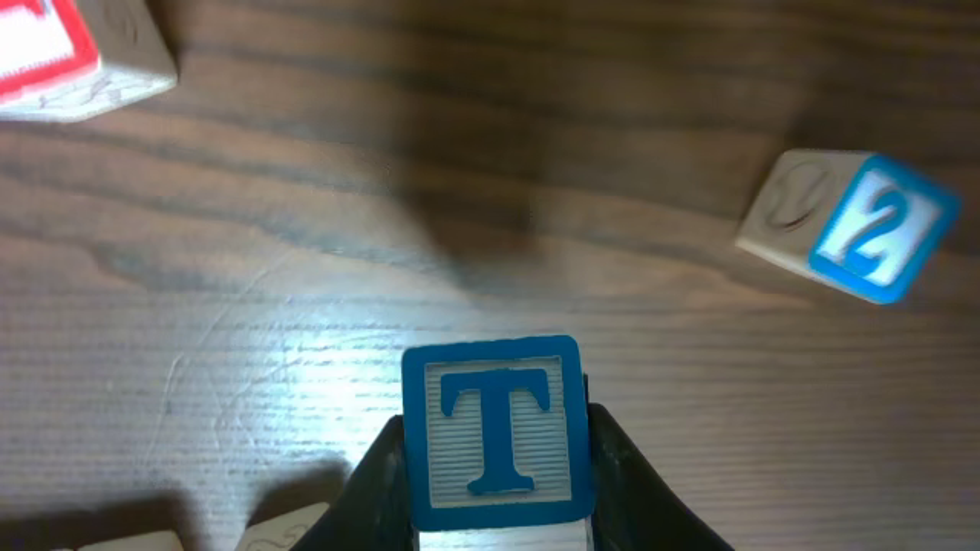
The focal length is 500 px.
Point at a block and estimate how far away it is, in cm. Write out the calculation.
Location: (849, 221)
Edge pixels: (818, 281), (881, 155)
Apparent span = √((881 − 818)² + (281 − 155)²) = 141 px
Physical span ≈ 3.2 cm
Distance from the camera = focal length × physical span / apparent span = 500 × 3.2 / 141 = 11.3 cm
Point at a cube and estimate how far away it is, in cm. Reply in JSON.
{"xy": [86, 61], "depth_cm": 9.1}
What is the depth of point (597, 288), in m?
0.15
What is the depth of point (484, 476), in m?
0.08
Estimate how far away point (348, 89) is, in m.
0.13
